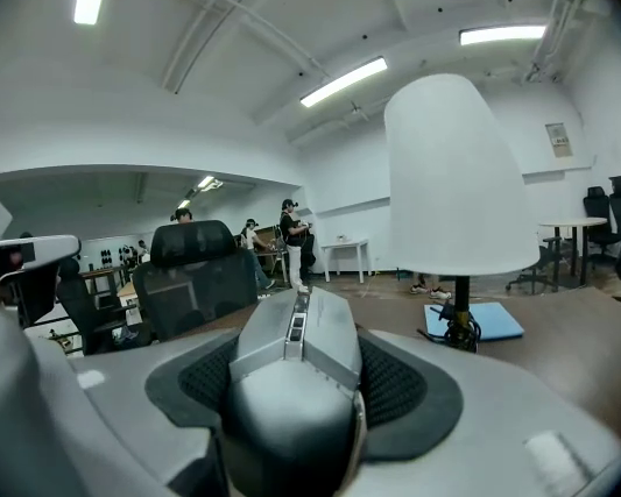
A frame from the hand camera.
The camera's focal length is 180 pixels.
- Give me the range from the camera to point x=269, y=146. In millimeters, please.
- about 3177mm
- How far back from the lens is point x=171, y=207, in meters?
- about 5.174m
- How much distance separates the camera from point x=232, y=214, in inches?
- about 235.3in
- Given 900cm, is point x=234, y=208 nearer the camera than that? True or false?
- true
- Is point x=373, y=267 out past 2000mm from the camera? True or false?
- true
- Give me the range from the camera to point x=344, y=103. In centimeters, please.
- about 277.3cm
